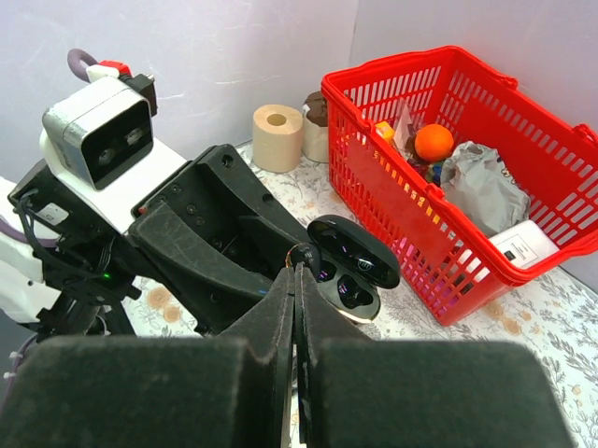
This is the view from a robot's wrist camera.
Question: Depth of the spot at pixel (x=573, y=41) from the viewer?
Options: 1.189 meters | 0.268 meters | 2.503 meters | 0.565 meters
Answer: 0.565 meters

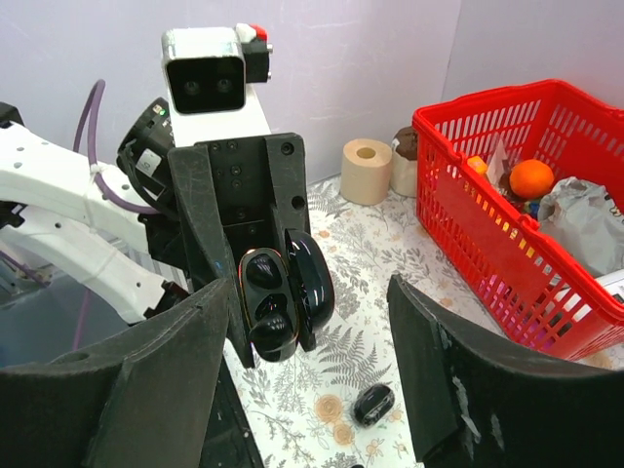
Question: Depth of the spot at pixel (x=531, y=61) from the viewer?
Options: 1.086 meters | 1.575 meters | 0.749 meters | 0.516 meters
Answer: 0.749 meters

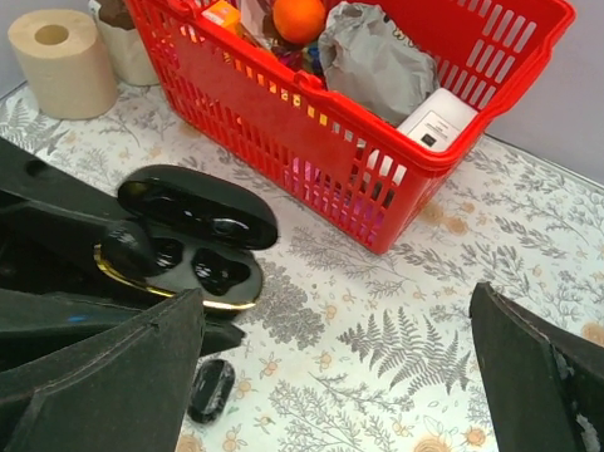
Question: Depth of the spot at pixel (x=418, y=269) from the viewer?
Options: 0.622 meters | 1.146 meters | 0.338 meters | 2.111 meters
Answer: 0.622 meters

